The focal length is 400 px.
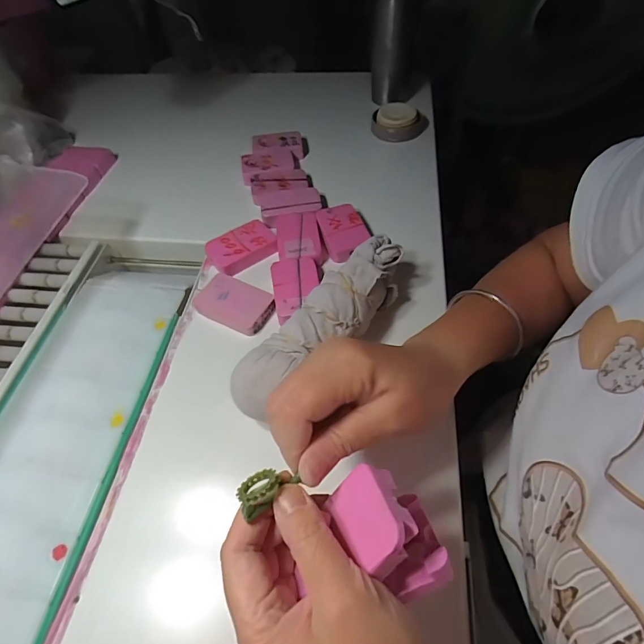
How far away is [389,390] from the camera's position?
21.4cm

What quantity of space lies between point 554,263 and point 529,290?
0.031 metres

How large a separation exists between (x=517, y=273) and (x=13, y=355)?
47.8 cm

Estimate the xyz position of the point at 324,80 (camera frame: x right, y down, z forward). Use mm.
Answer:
(5, -431, 706)

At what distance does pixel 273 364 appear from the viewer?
0.296 metres

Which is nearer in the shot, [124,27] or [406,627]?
[406,627]

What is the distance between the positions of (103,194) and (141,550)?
0.570 m

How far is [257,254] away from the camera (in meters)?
0.425

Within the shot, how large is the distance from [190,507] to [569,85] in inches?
44.51

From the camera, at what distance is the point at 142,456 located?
0.713 meters

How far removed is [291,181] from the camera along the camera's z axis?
1.616 ft

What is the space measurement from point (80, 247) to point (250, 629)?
0.443m

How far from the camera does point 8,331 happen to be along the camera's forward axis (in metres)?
0.397

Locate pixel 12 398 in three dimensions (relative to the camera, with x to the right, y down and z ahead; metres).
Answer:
(-0.268, 0.066, 0.342)

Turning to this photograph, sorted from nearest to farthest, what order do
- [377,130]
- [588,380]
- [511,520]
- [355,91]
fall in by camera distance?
[588,380]
[511,520]
[377,130]
[355,91]

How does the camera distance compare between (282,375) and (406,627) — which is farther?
(282,375)

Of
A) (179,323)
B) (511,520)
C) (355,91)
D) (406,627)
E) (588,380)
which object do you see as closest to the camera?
(406,627)

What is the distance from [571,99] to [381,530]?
1014 millimetres

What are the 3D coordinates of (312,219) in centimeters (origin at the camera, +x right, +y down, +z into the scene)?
(-1.1, -11.7, 45.0)

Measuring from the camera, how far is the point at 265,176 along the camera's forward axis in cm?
50.0

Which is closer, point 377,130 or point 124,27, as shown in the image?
point 377,130

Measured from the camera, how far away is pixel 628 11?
0.708 meters

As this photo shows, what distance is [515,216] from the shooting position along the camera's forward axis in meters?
1.263
